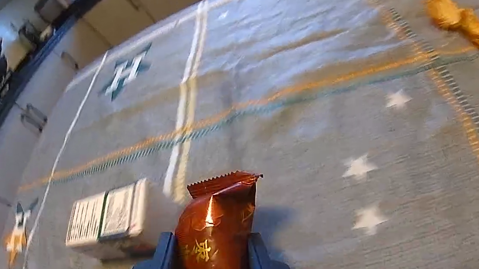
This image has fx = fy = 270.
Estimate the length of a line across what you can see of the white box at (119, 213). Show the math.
Real span ≈ 4.5 cm
Opposite edges: (111, 189), (133, 255)
Span in the image = √((133 − 111)² + (255 − 189)²) = 70 px
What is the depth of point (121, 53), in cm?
40.9
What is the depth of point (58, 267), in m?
0.21
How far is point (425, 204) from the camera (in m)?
0.10
